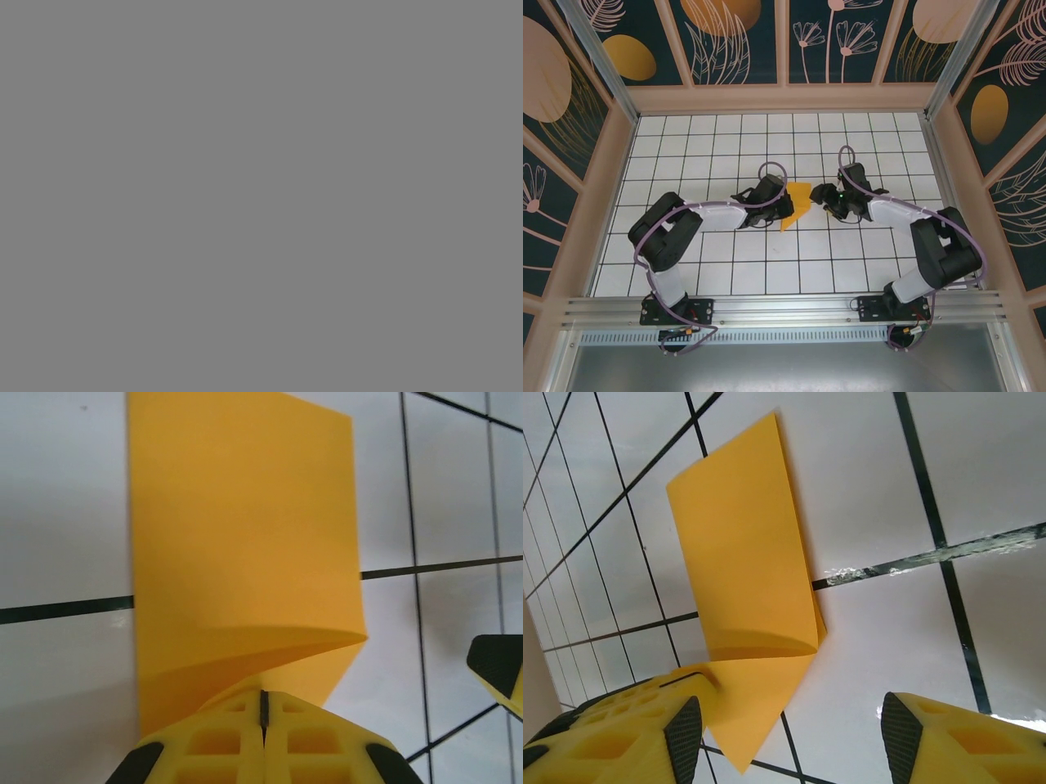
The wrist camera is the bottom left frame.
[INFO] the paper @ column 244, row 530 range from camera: 12.0 centimetres
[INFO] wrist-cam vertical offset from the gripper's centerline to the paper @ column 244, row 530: 3.8 centimetres up
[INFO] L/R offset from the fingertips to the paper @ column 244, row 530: 0.7 centimetres left
